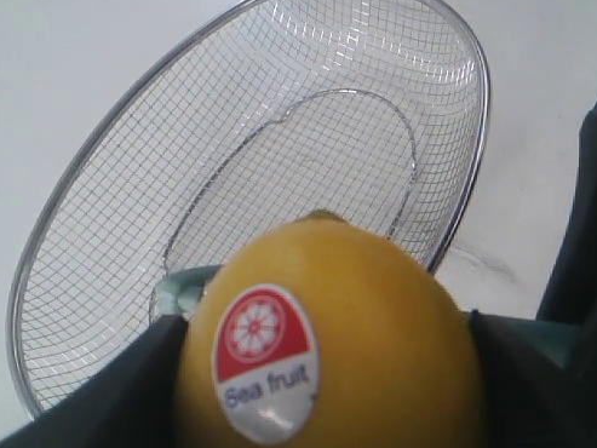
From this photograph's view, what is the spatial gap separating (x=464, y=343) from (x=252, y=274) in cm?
3.7

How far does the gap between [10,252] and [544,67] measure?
0.374 metres

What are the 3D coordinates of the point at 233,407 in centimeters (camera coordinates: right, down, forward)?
(-1.0, 2.7, 9.0)

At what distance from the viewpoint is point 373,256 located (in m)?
0.101

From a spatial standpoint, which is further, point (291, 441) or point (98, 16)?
point (98, 16)

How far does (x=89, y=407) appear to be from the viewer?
85 millimetres

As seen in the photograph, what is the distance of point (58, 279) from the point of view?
0.341 m

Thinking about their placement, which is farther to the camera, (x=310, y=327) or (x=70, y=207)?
(x=70, y=207)

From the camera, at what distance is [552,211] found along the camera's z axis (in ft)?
1.089

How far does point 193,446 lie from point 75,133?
0.399 m

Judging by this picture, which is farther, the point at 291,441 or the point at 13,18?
the point at 13,18

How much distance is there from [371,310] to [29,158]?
0.422 m

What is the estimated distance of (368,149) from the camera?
378 mm

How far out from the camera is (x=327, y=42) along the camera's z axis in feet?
1.275

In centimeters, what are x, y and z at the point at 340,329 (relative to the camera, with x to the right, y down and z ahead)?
(0.6, 1.6, 9.0)

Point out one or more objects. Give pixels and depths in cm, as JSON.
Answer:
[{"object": "lemon", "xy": [329, 377], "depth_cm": 8.8}]

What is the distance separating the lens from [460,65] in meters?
0.329

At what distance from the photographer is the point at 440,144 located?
35.9cm
